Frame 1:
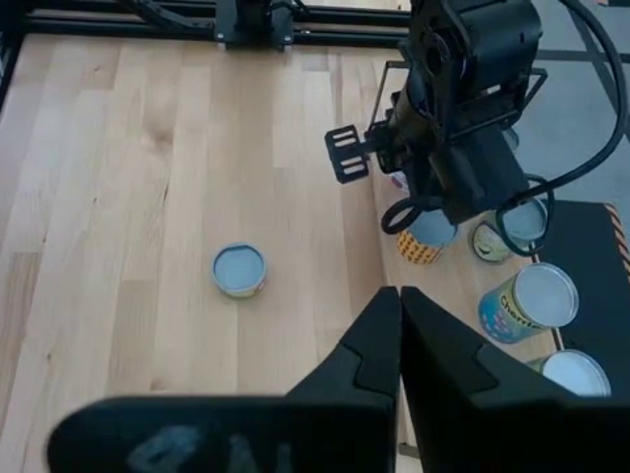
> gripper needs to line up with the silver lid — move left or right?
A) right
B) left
A
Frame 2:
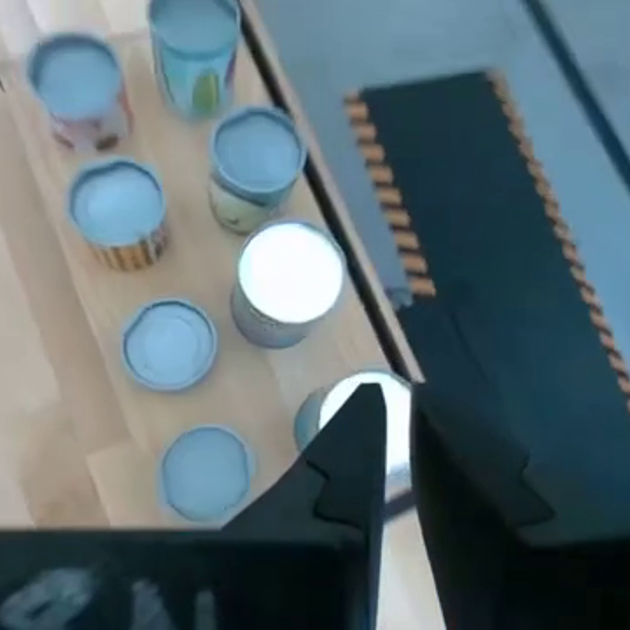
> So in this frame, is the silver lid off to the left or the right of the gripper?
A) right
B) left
B
